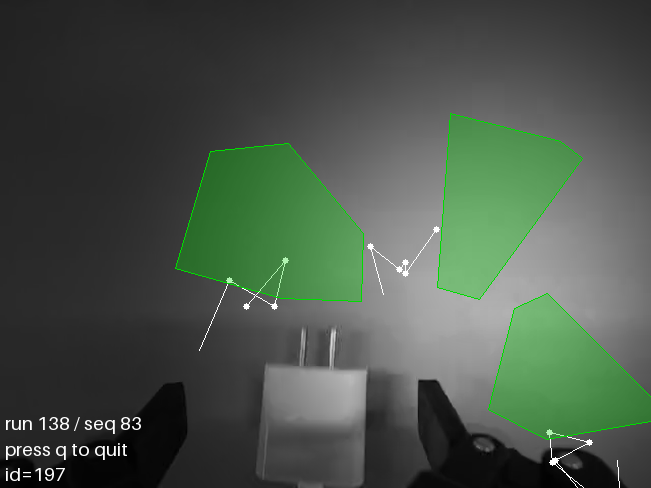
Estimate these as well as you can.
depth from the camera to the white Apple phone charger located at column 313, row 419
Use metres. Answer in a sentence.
That's 0.154m.

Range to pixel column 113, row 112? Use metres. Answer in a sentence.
I'd estimate 0.228m.

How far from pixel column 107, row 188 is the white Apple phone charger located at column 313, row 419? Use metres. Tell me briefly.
~0.166m

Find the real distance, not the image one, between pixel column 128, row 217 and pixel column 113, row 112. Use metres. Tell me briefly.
Somewhere around 0.067m.

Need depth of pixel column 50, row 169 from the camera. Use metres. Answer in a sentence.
I'd estimate 0.224m.

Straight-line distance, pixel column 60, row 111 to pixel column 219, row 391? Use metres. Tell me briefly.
About 0.190m, straight-line.

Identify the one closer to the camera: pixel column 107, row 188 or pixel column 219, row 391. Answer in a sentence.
That's pixel column 219, row 391.

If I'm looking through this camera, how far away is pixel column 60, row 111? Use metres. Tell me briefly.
Around 0.232m.

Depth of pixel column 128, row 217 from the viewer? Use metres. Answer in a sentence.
The camera is 0.211m from pixel column 128, row 217.

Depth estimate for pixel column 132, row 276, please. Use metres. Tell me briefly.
Close to 0.203m.

